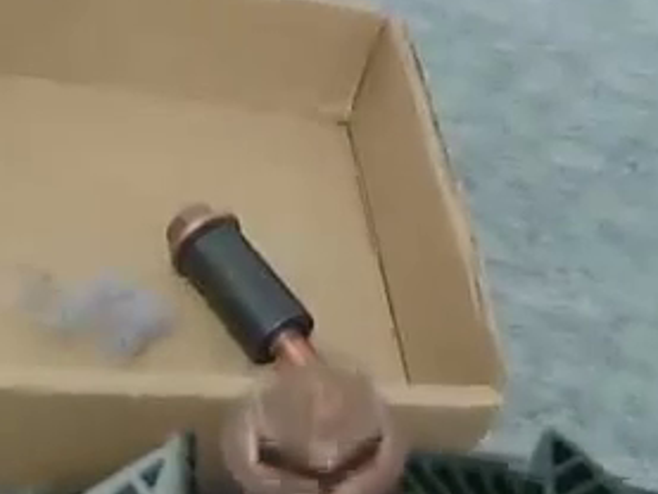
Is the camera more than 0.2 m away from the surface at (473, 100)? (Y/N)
Y.
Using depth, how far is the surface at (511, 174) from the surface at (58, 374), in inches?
8.6 in.
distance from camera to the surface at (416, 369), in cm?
29.9 cm.
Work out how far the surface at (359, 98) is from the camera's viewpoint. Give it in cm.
37.1 cm.
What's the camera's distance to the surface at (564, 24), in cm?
48.5 cm.
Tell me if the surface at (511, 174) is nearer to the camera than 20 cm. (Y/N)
N.
